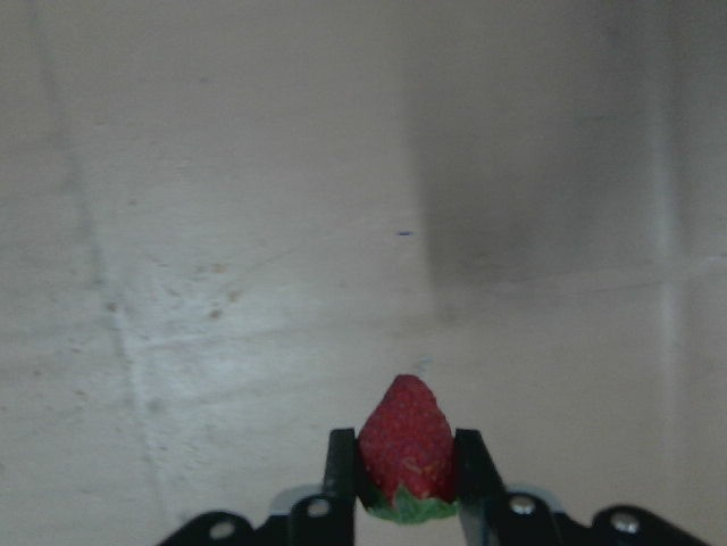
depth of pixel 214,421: 24 centimetres
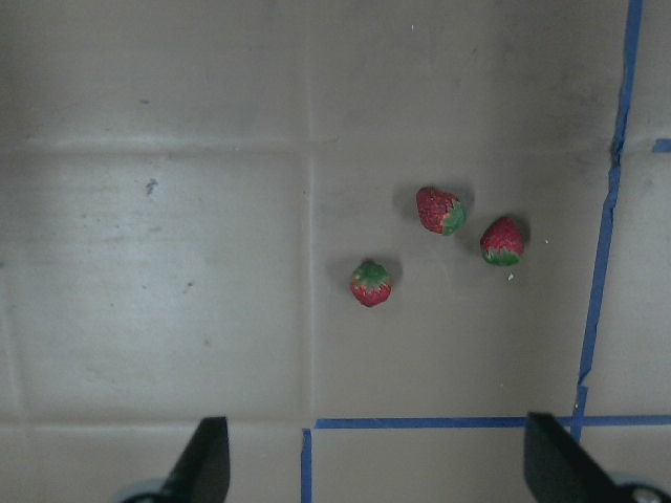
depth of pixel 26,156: 36 centimetres
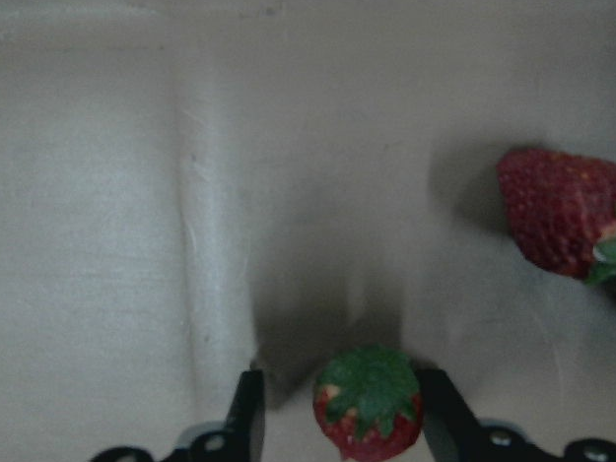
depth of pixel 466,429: 12 centimetres
